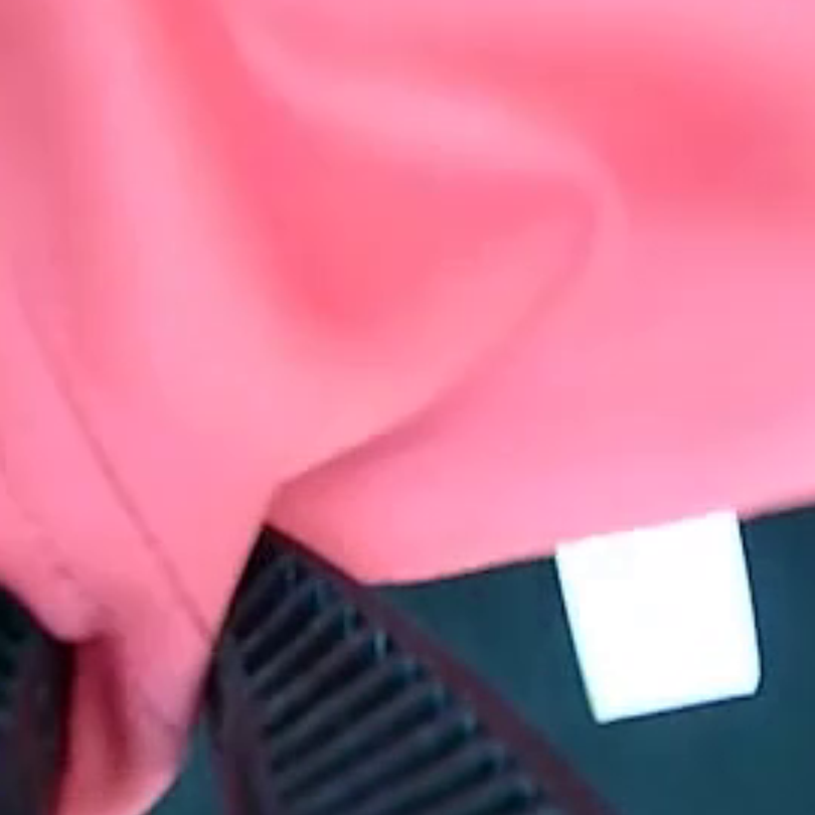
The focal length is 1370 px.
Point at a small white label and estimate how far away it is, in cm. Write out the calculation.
Position in the image: (659, 617)
Opposite edges: (571, 636), (752, 602)
Size in the image = √((752 − 571)² + (636 − 602)²) = 184 px
Physical size ≈ 2.4 cm
Depth = focal length × physical size ÷ size in the image = 1370 × 2.4 ÷ 184 = 17.9 cm
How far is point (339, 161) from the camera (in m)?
0.145
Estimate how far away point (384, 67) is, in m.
0.144
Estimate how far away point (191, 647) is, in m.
0.119
